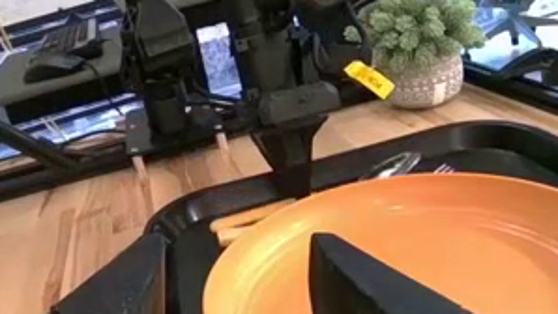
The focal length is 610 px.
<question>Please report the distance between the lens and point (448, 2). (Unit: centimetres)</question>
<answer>It's roughly 71.1 centimetres from the lens.</answer>
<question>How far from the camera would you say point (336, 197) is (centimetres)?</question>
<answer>The camera is 49.4 centimetres from point (336, 197).</answer>
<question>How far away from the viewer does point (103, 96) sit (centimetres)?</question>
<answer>Point (103, 96) sits about 109.4 centimetres away.</answer>
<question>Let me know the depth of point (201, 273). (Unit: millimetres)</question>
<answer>I'd say 478 millimetres.</answer>
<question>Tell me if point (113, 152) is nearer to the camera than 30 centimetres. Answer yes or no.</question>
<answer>No.</answer>
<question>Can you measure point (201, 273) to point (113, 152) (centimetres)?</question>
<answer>Somewhere around 33.0 centimetres.</answer>
